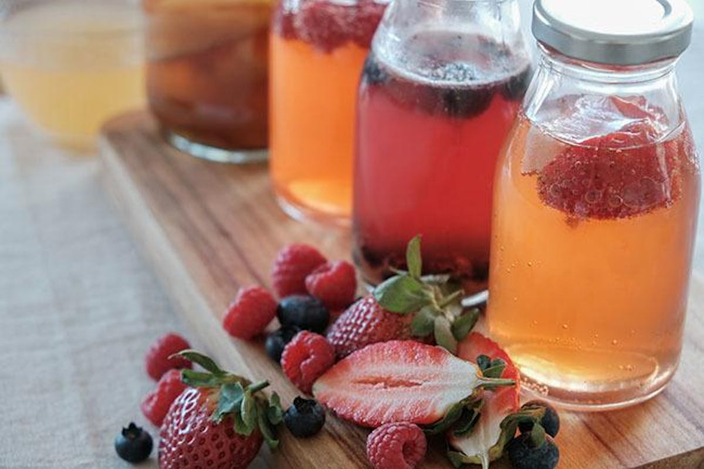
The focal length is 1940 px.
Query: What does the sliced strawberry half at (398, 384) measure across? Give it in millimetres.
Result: It's about 19 mm across.
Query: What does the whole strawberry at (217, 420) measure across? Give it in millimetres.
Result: It's about 30 mm across.
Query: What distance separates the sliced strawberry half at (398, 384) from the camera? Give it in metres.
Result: The sliced strawberry half at (398, 384) sits about 0.45 m away.
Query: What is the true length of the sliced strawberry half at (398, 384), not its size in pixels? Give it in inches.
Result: It measures roughly 2 in.
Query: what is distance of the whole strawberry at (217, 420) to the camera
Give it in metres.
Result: It's 0.44 m away.
